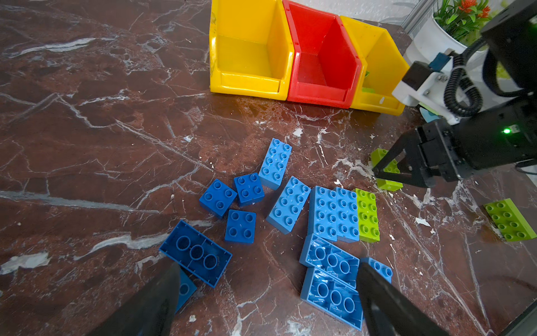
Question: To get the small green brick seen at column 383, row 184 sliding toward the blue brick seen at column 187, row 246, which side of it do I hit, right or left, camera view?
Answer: Right

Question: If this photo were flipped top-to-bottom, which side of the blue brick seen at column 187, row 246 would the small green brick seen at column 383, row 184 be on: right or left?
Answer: Right

